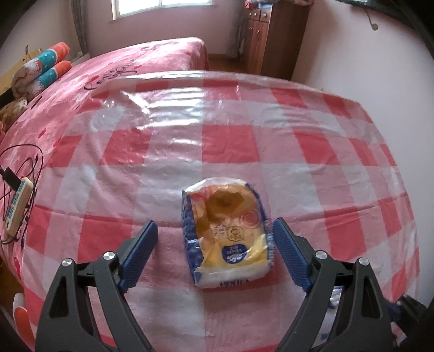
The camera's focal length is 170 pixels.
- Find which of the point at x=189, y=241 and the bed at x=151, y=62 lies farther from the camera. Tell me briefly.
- The bed at x=151, y=62, I'd say.
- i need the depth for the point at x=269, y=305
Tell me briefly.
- 9.2 centimeters.
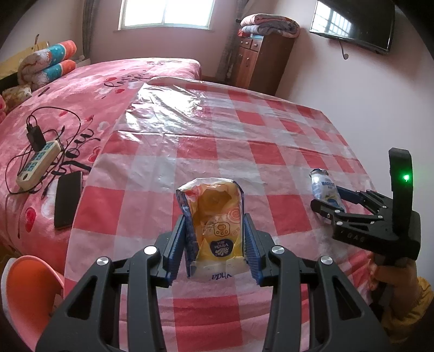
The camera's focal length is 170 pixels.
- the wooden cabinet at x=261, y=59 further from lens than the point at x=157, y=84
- Yes
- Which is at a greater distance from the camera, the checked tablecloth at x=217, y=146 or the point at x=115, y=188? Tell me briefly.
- The farther one is the checked tablecloth at x=217, y=146.
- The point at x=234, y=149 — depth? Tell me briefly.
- 25.2 centimeters.
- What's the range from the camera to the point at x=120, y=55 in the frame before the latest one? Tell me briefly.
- Around 80.5 centimeters.
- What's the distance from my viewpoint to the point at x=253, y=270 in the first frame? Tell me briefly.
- About 9.7 centimeters.
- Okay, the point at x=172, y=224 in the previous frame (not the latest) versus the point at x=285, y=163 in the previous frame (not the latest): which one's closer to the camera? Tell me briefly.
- The point at x=172, y=224 in the previous frame (not the latest) is nearer the lens.
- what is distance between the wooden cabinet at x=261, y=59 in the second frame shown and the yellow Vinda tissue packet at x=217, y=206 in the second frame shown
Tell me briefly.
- Straight line: 161.4 centimeters.
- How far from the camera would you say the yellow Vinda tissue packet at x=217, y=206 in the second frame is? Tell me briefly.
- That's 12.9 centimeters.
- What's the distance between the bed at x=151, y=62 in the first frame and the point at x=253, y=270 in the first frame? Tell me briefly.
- I get 81.0 centimeters.
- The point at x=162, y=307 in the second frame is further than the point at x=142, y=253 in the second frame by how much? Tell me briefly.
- 3.0 centimeters.
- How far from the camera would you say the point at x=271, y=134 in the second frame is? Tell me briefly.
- 30.6 centimeters, roughly.
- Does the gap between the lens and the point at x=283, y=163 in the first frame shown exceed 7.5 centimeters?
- Yes
